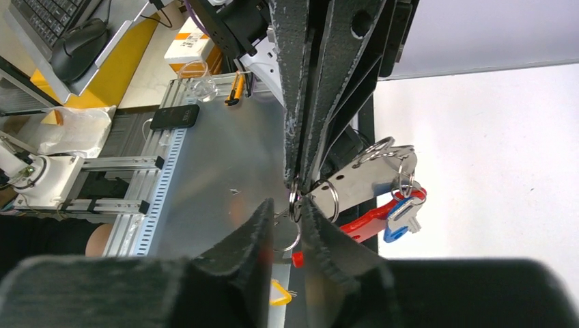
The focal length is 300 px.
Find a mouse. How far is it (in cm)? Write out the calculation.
Pixel: (79, 46)
Opposite edges: (54, 73), (105, 22)
Span in pixels = sqrt((105 - 54)^2 + (73 - 22)^2) = 72 px
Actual span: about 10.2 cm
Distance from the camera = focal length * actual span / span in pixels = 300 * 10.2 / 72 = 42.5 cm
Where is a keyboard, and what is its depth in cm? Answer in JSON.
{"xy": [53, 16], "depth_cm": 48.6}
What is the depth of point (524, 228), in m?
0.50
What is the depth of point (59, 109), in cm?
227.0
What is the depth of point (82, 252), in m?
0.78
